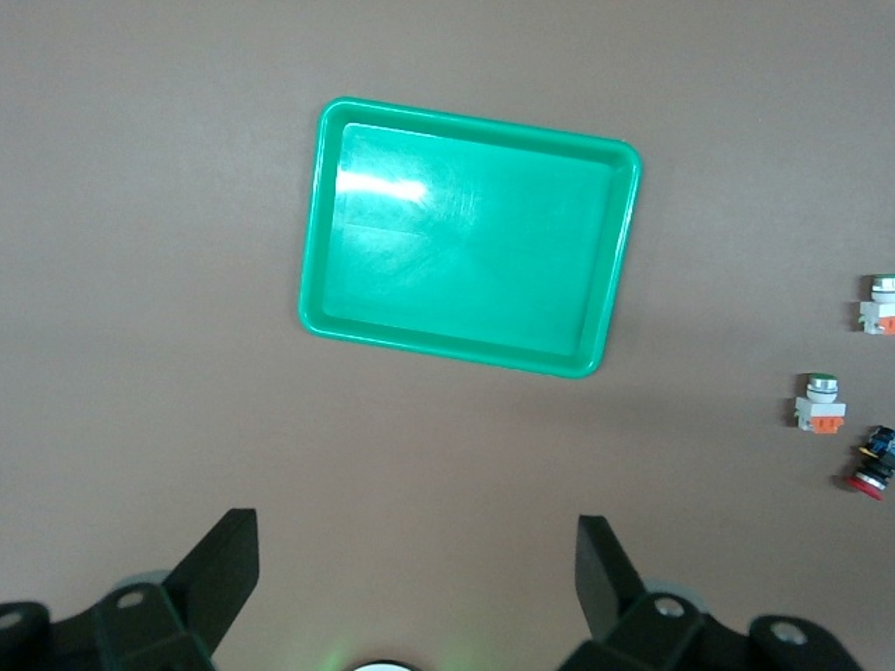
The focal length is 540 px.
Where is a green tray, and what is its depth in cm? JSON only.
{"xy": [467, 236], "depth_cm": 59.7}
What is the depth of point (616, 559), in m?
0.12
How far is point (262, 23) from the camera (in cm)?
56.3
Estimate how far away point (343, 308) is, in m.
0.62
